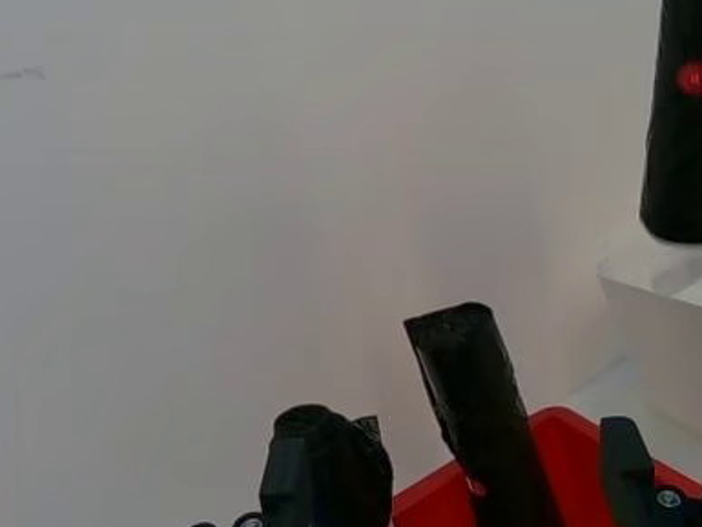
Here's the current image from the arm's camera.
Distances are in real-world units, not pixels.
- d(the spot at pixel 59,19, the spot at pixel 374,504): 302 mm
- the spot at pixel 602,312 depth estimate: 567 mm
- the spot at pixel 536,241 observed depth: 529 mm
- camera range to the spot at pixel 454,88: 481 mm
- d(the spot at pixel 248,429, the spot at pixel 536,241): 243 mm
- distance camera to the spot at pixel 374,504: 356 mm
- farther from viewpoint the spot at pixel 59,19 vs the spot at pixel 628,524: the spot at pixel 59,19
